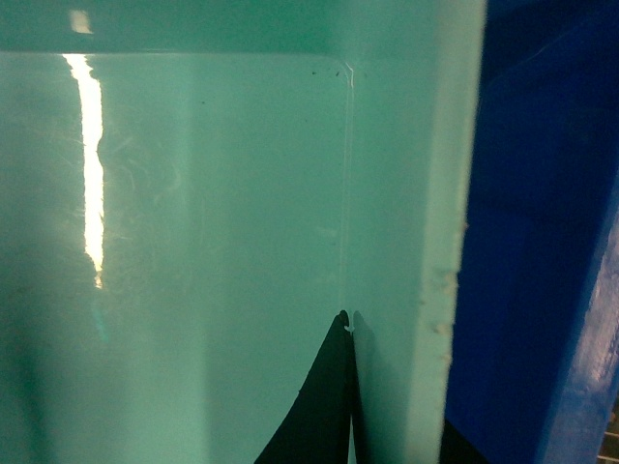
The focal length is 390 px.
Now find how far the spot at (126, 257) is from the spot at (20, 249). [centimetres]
4
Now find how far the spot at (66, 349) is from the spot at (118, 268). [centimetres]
4
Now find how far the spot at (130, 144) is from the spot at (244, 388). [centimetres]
10
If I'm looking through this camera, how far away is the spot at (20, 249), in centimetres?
14
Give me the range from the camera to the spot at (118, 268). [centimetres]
14
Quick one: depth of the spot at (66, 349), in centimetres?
15
